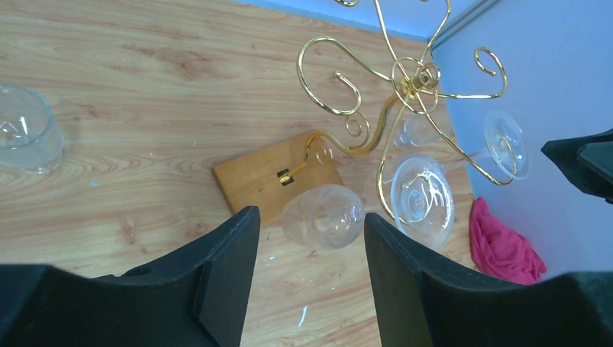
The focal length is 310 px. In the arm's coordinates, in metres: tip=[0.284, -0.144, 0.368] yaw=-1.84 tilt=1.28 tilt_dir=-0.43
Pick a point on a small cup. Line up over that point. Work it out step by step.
Small cup: at (26, 158)
Spot straight below the gripper: (194, 267)
Error right in the picture ≈ -0.200 m
Error up in the picture ≈ 0.096 m
Picture right, in the arm's axes = (cos(yaw), sin(yaw)) = (cos(-1.84), sin(-1.84)) = (-0.266, -0.964)
Picture up, in the arm's axes = (-sin(yaw), cos(yaw)) = (0.964, -0.266)
Move = error right × picture right + error up × picture up = -0.200 × (-0.266, -0.964) + 0.096 × (0.964, -0.266) = (0.146, 0.167) m
New position = tip + move = (0.284, -0.144) + (0.146, 0.167) = (0.430, 0.023) m
Length of the move = √(0.146² + 0.167²) = 0.222 m
Lined up to begin with (within 0.02 m)? 0.222 ≥ 0.02, so no
